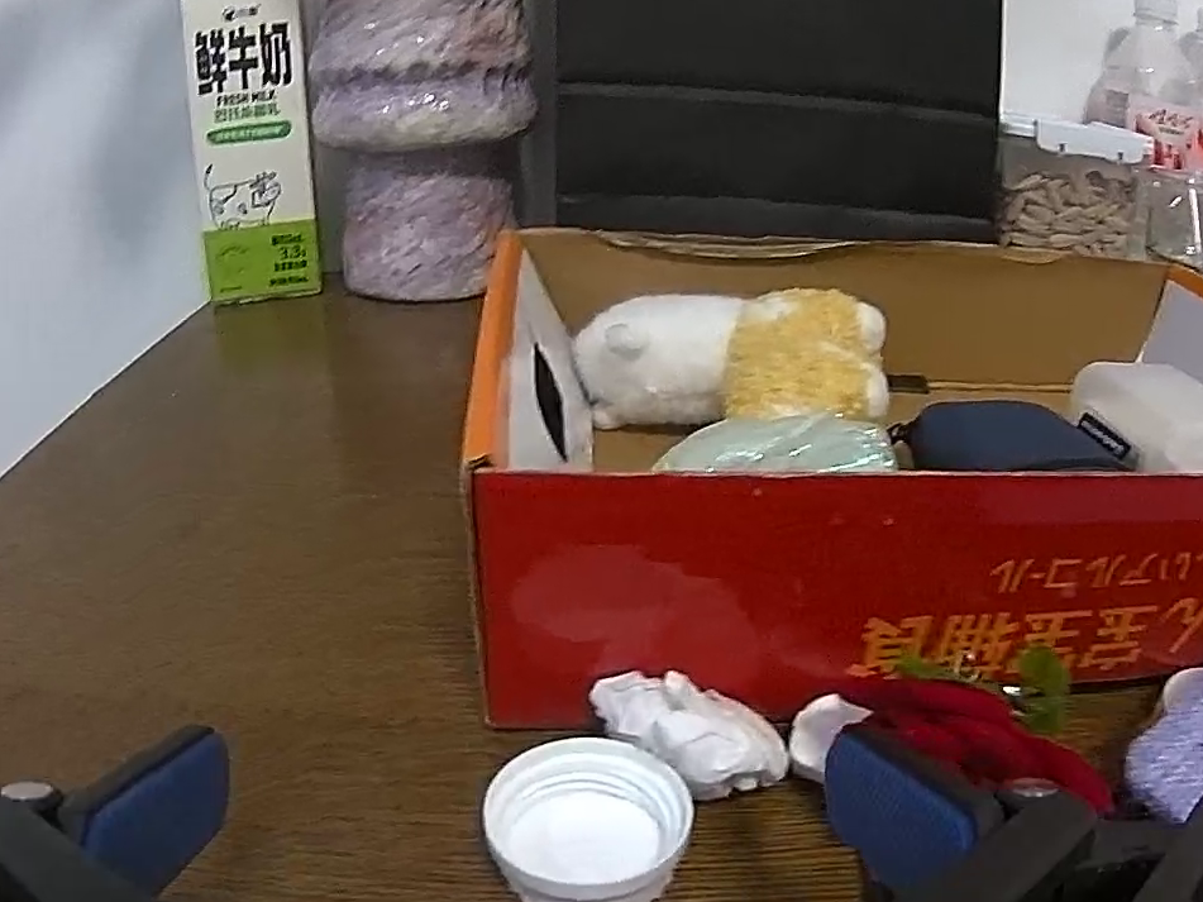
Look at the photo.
If a laser pointer's dot moved from the dark pouch to the white cap at (586,830) on a screen displaying this picture, would it travel left or right?
A: left
B: right
-> A
If the camera wanted to lean toward the dark pouch, which way would it lean, left or right?
A: left
B: right
-> B
Would the camera flash's light be stronger by the time it reached the crumpled tissue than at the dark pouch?
A: yes
B: no
-> A
Sorting objects by depth in ascending order, with depth measured from the camera, which comes last, the white cap at (586,830) or the plush toy?
A: the plush toy
B: the white cap
-> A
